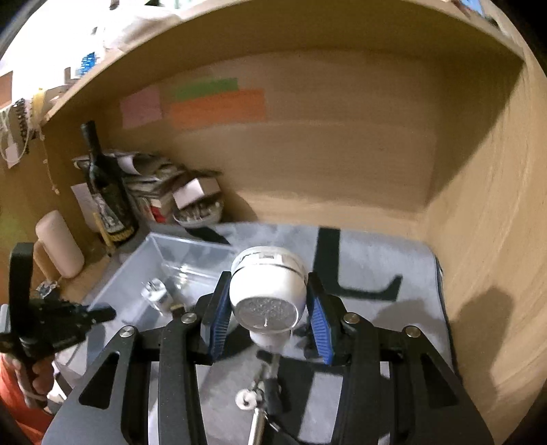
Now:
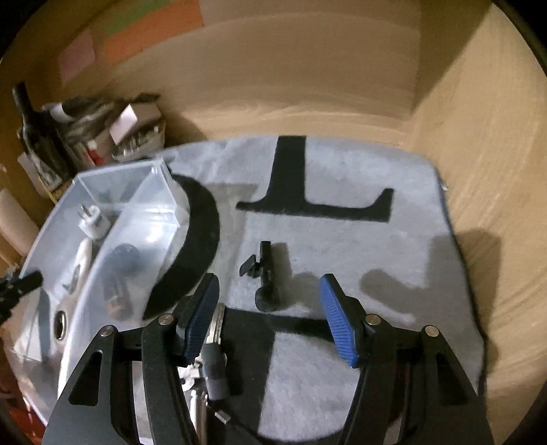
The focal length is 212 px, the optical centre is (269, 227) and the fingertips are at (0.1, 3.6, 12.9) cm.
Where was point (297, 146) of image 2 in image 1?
[333, 239]
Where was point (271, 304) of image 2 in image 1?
[315, 354]
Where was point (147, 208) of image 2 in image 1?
[208, 275]
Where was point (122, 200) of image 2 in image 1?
[185, 262]
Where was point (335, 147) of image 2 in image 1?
[362, 240]
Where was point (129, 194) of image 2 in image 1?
[193, 259]
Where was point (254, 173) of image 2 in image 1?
[301, 259]
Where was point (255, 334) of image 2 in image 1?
[301, 373]
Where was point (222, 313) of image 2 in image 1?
[278, 359]
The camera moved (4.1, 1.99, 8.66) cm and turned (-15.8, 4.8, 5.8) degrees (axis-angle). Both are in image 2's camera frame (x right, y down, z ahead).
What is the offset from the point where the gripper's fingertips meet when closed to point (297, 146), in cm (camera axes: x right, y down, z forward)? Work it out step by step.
In image 1: (333, 239)
Lens distortion: too large to triangulate
Depth by eye ≈ 27.4 cm
Right of the camera ≈ 3.8 cm
Down from the camera ≈ -11.0 cm
Offset = (right, down, depth) - fingertips = (3.8, -11.0, 27.4) - (0.1, 3.6, 12.9) = (3.7, -14.6, 14.5) cm
Between the fingers? no
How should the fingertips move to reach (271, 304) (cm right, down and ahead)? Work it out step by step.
In image 1: (315, 354)
Lens distortion: too large to triangulate
Depth by eye ≈ 14.5 cm
Right of the camera ≈ 0.2 cm
Down from the camera ≈ 5.5 cm
Offset = (right, down, depth) - fingertips = (0.2, 5.5, 14.5) - (0.1, 3.6, 12.9) = (0.1, 1.9, 1.6) cm
Between the fingers? no
